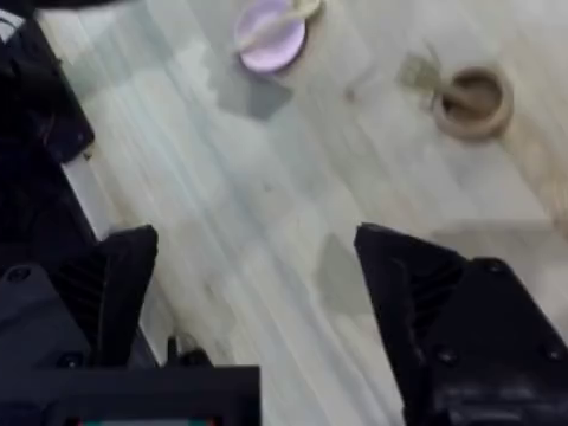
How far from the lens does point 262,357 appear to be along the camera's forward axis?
48.9 cm

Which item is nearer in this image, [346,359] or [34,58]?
[346,359]

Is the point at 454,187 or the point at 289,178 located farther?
the point at 289,178

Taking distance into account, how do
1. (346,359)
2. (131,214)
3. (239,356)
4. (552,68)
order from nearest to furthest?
(552,68)
(346,359)
(239,356)
(131,214)

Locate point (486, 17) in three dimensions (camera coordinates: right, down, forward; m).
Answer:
(0.182, -0.176, 0.400)

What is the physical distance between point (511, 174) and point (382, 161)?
0.369 ft

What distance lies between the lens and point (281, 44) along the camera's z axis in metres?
0.454

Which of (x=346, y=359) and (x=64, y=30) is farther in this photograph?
(x=64, y=30)

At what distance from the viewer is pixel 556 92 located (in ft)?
1.273

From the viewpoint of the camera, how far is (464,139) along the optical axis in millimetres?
412

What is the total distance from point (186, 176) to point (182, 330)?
0.186 m

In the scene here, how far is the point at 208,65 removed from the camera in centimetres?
48.7

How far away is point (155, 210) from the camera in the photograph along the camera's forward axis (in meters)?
0.520

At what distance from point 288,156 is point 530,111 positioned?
0.738 ft

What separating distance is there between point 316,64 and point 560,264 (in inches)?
11.51

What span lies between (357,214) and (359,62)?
153 millimetres

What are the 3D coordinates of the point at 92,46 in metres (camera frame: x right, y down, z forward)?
(-0.245, -0.213, 0.535)

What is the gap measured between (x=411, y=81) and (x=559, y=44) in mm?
121

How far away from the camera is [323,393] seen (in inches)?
18.51

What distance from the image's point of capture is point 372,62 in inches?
17.03

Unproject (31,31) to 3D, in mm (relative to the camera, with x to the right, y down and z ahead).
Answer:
(-337, -243, 552)

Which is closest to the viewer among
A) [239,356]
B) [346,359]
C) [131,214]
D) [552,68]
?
[552,68]

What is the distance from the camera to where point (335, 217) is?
17.87 inches
